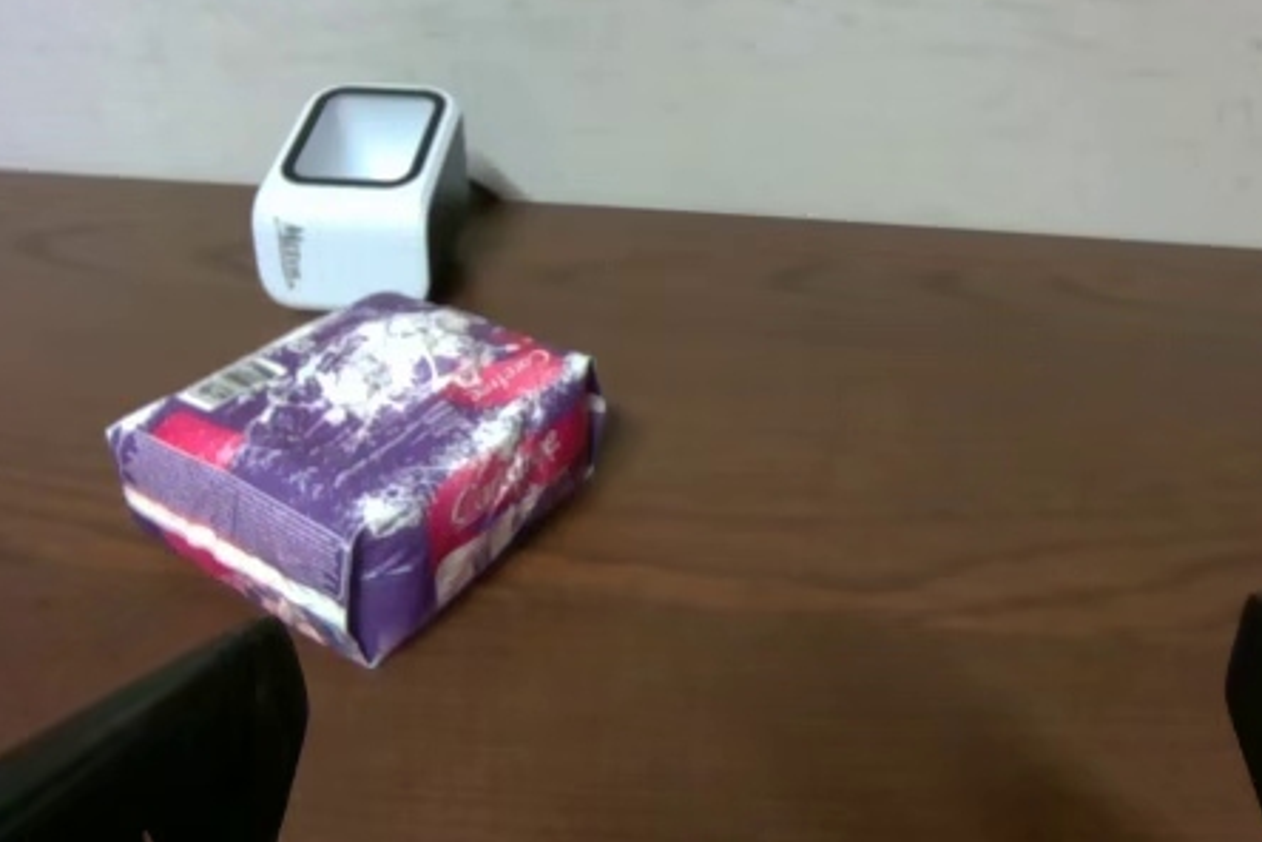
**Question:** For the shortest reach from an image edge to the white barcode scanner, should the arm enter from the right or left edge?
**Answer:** left

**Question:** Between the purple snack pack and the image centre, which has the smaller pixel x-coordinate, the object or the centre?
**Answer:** the object

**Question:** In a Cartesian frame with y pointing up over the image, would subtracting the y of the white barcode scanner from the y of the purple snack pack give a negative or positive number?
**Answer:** negative

